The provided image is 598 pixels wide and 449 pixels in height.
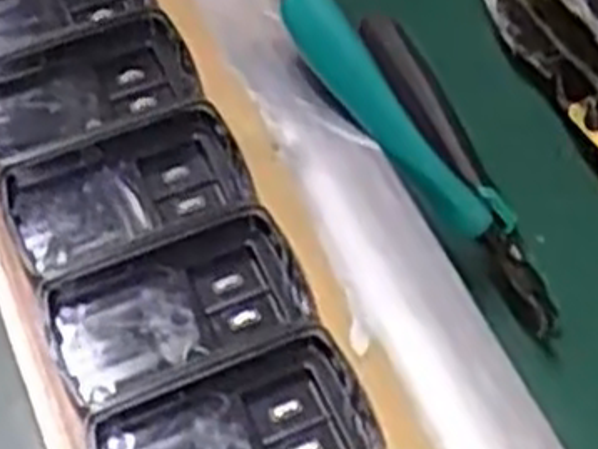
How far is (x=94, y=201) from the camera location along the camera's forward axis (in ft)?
1.16

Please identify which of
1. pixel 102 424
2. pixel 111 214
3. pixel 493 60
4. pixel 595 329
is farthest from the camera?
pixel 493 60

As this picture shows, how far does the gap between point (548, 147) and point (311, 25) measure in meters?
0.11

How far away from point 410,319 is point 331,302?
2.3 centimetres

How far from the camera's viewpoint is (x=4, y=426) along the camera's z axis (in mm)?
374

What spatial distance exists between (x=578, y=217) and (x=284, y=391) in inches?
5.51

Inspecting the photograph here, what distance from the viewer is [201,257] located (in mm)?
342

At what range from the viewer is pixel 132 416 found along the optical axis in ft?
1.03

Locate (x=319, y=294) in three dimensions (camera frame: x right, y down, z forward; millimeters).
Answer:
(6, 20, 340)

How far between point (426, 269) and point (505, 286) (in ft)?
0.17

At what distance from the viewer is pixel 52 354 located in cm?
32.7

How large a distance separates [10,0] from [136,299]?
0.399 feet

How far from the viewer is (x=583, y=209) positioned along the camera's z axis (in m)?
0.41

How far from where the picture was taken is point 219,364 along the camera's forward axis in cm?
32.0

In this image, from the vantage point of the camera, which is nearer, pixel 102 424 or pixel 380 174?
pixel 102 424

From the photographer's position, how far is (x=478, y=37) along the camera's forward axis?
472 mm

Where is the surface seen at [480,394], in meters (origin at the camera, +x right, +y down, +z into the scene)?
(0.049, 0.046, 0.328)

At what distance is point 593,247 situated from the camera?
0.41 meters

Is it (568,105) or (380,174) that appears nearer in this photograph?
(380,174)

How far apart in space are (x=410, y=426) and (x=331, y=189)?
0.268 feet

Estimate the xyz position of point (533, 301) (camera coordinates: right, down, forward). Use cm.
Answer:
(7.4, 2.4, 38.1)

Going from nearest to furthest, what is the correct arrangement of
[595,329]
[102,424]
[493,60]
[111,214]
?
[102,424]
[111,214]
[595,329]
[493,60]
